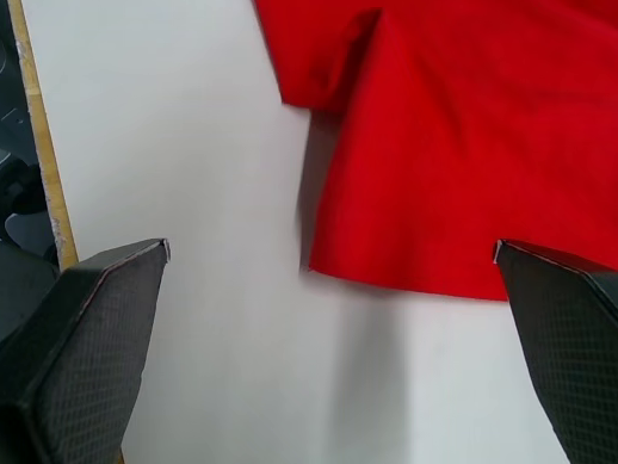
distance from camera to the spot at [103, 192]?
Roughly 13.5 cm.
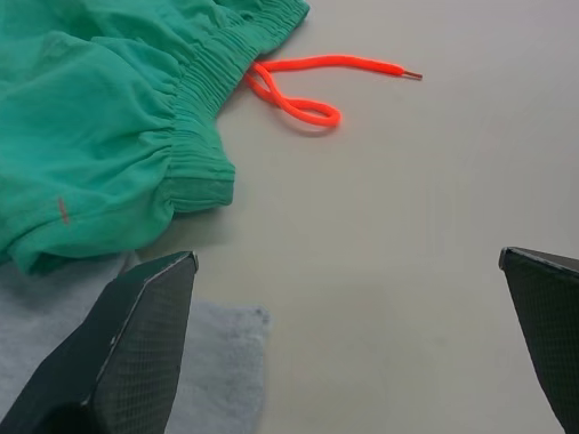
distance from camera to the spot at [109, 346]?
Roughly 6.1 cm.
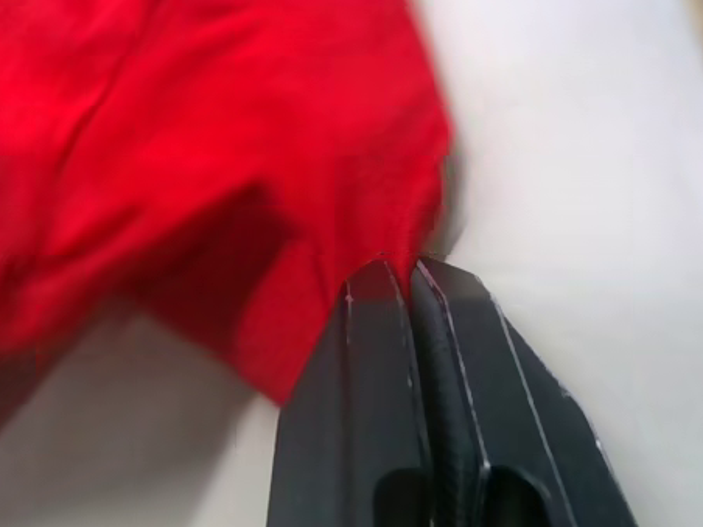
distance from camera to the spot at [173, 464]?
Roughly 10.0 cm.
